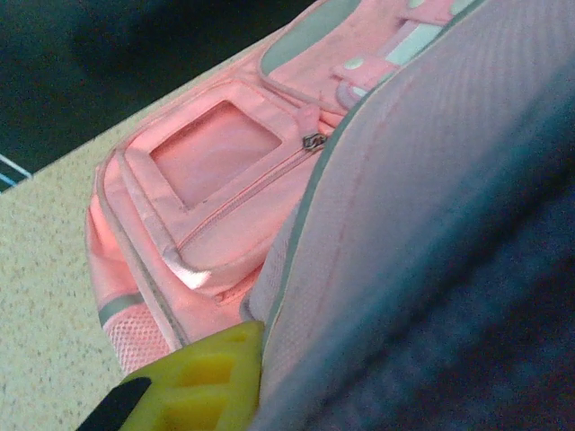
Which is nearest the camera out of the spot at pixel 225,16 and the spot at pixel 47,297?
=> the spot at pixel 47,297
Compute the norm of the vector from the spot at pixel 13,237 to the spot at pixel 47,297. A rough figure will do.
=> 89 mm
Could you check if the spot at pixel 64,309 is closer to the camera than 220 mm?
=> no
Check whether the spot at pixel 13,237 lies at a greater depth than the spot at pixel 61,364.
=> yes
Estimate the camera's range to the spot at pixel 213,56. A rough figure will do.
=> 378 mm
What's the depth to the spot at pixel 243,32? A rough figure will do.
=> 376 mm
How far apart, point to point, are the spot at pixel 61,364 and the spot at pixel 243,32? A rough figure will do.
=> 355 mm
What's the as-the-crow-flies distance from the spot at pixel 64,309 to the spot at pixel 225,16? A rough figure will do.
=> 313 mm
